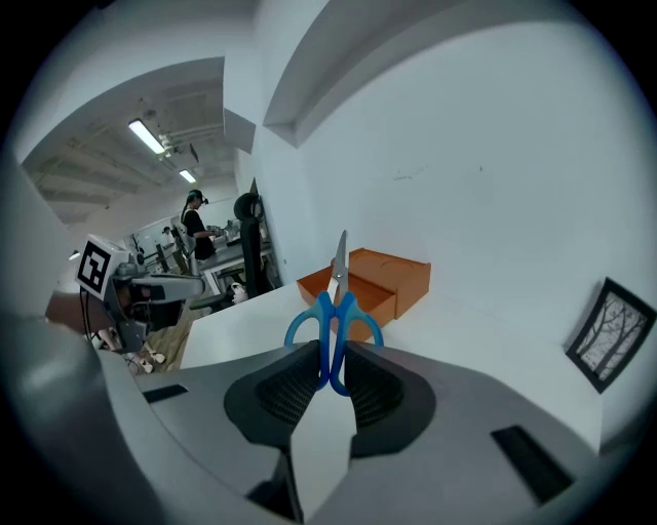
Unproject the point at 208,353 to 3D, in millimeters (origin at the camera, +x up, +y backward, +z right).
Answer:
(-212, -280, -281)

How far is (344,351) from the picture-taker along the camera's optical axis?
102 mm

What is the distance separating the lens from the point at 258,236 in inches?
41.52

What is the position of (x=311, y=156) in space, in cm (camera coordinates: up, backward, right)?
(52.0, -66.2, -8.1)

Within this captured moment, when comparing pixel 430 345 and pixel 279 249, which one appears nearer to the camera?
pixel 430 345

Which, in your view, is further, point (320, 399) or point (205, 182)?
point (205, 182)

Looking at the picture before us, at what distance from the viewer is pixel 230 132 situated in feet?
2.389

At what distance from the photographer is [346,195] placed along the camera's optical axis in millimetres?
560

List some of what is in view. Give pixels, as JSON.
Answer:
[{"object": "blue-handled steel scissors", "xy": [336, 312]}]

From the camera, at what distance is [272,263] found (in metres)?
1.271

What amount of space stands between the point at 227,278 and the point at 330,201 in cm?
128.9

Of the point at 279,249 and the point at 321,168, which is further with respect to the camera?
the point at 279,249

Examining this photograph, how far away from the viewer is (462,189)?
0.240 m

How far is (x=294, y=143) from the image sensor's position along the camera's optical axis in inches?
28.60

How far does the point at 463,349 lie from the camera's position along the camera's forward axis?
0.663 feet

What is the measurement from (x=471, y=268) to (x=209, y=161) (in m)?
5.651

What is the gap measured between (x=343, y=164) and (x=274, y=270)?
3.319 feet

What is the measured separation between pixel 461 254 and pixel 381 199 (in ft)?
0.876
